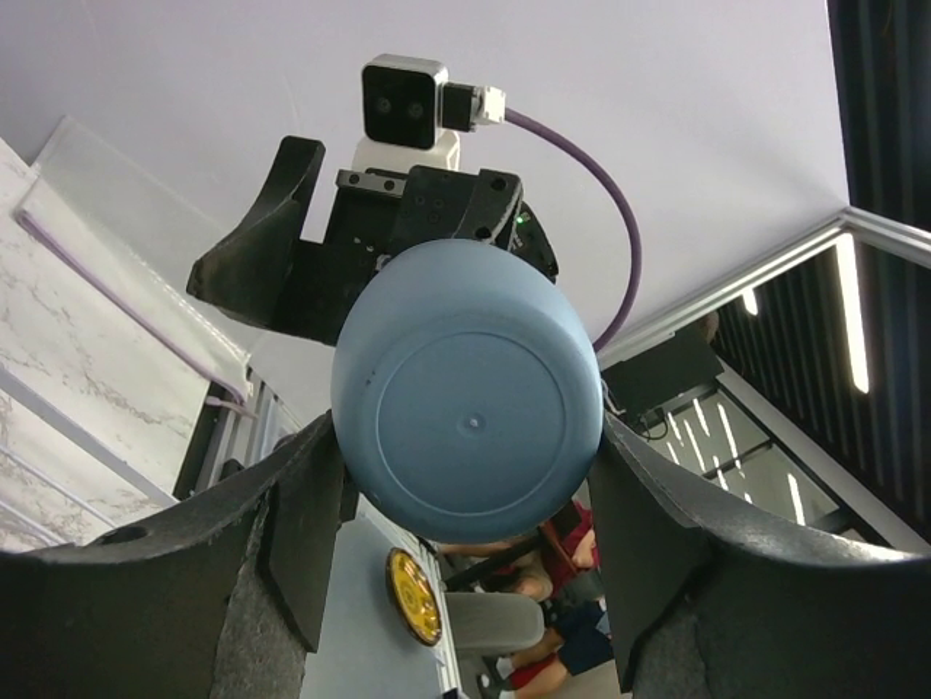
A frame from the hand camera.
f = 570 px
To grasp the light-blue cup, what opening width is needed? Approximately 5.6 cm
